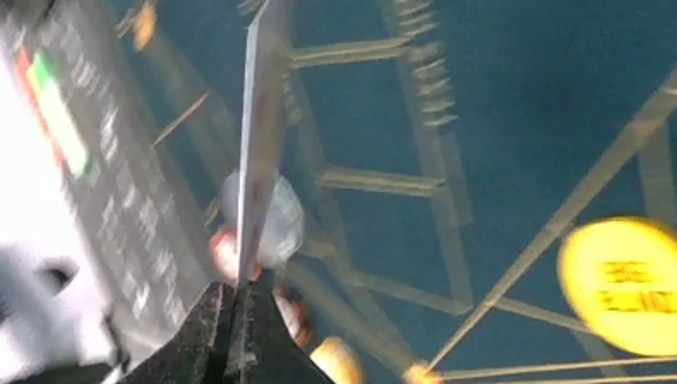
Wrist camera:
Question: Depth reading at the spot at pixel (276,261)? Reply in plain English.
Answer: As far as I can tell, the spot at pixel (276,261) is 0.475 metres from the camera.

Question: Depth reading at the spot at pixel (662,348)? Reply in plain English.
Answer: As far as I can tell, the spot at pixel (662,348) is 0.259 metres from the camera.

Question: Depth reading at the spot at pixel (660,191)? Reply in plain English.
Answer: As far as I can tell, the spot at pixel (660,191) is 0.242 metres from the camera.

Question: Depth reading at the spot at pixel (307,278)? Reply in plain English.
Answer: As far as I can tell, the spot at pixel (307,278) is 0.457 metres from the camera.

Question: Depth reading at the spot at pixel (316,57)? Reply in plain English.
Answer: As far as I can tell, the spot at pixel (316,57) is 0.355 metres from the camera.

Question: Depth reading at the spot at pixel (35,376)? Reply in plain English.
Answer: As far as I can tell, the spot at pixel (35,376) is 0.362 metres from the camera.

Question: Estimate the camera's range to the spot at pixel (43,244). Reply in plain English.
Answer: The scene depth at the spot at pixel (43,244) is 0.907 metres.

Question: How much is the distance from the spot at pixel (35,376) to the spot at pixel (316,57)? Reply in plain English.
Answer: The distance from the spot at pixel (35,376) to the spot at pixel (316,57) is 0.212 metres.

